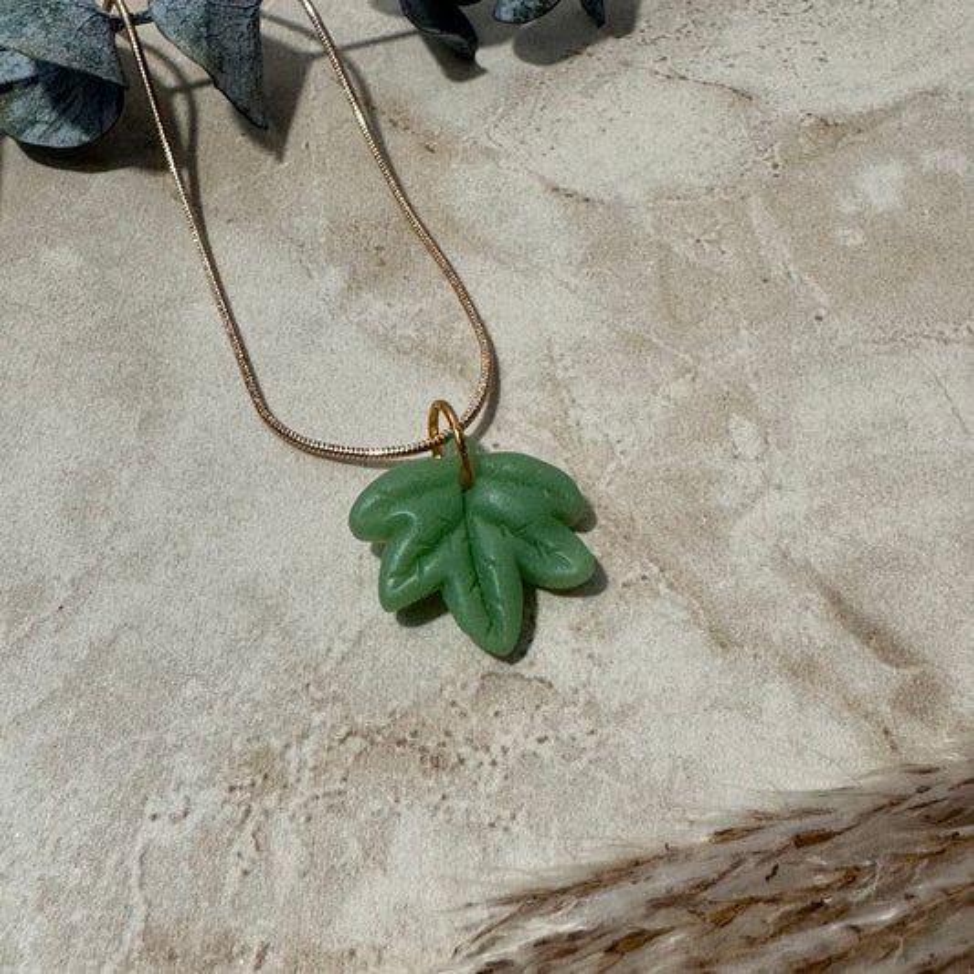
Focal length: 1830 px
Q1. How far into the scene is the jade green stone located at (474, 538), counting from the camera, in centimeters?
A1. In this image, the depth of the jade green stone located at (474, 538) is roughly 16.0 cm.

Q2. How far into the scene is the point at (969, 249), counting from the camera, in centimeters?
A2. In this image, the depth of the point at (969, 249) is roughly 17.3 cm.

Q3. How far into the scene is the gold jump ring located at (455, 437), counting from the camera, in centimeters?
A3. In this image, the depth of the gold jump ring located at (455, 437) is roughly 16.3 cm.

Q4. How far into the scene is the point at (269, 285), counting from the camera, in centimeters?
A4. In this image, the depth of the point at (269, 285) is roughly 17.9 cm.

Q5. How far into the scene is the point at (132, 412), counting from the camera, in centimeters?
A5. In this image, the depth of the point at (132, 412) is roughly 16.8 cm.

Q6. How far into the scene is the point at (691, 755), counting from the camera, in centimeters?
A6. In this image, the depth of the point at (691, 755) is roughly 14.6 cm.

